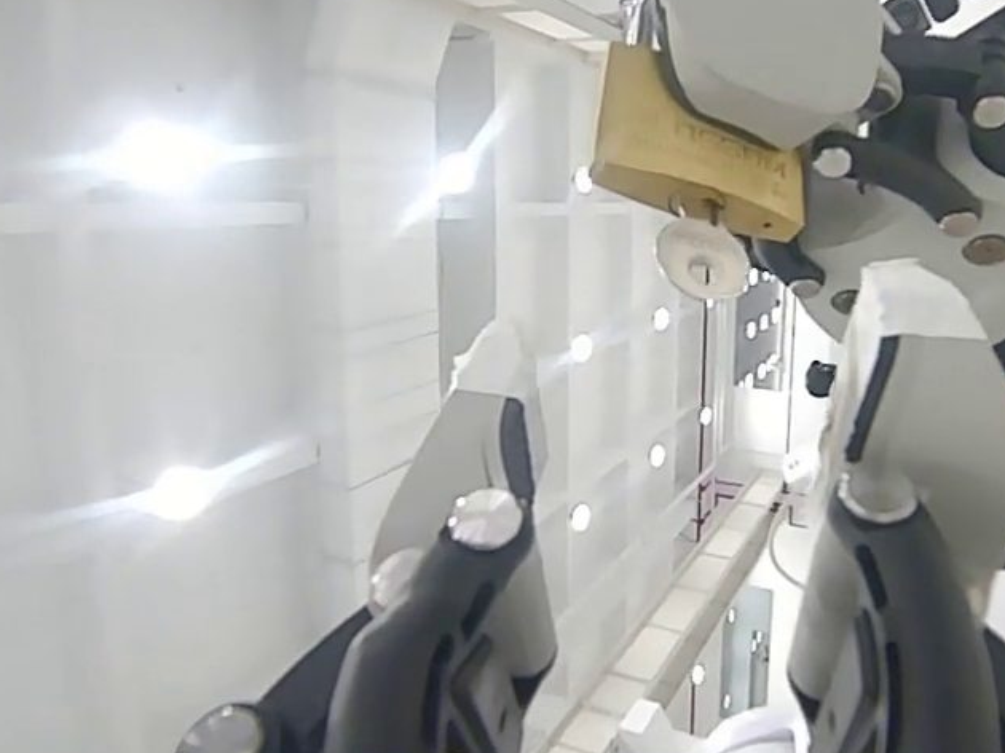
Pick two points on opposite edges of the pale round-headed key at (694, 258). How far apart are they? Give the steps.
Actual size ≈ 2.3 cm
Endpoints: (657, 246), (749, 277)
Size in pixels = √((749 − 657)² + (277 − 246)²) = 97 px
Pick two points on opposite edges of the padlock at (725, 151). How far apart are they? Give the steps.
Actual size ≈ 5.0 cm
Endpoints: (596, 111), (802, 175)
Size in pixels = √((802 − 596)² + (175 − 111)²) = 216 px
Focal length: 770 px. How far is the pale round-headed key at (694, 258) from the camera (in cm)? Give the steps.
Distance = focal length × actual size ÷ size in pixels = 770 × 2.3 ÷ 97 = 18.3 cm
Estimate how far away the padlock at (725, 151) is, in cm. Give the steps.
Distance = focal length × actual size ÷ size in pixels = 770 × 5.0 ÷ 216 = 17.8 cm
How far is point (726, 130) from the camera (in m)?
0.169
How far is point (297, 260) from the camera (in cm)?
372.0
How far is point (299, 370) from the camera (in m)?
3.836
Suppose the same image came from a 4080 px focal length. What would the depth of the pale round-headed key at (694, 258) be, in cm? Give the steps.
Distance = focal length × actual size ÷ size in pixels = 4080 × 2.3 ÷ 97 = 96.7 cm
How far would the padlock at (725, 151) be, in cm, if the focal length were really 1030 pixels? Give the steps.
Distance = focal length × actual size ÷ size in pixels = 1030 × 5.0 ÷ 216 = 23.8 cm
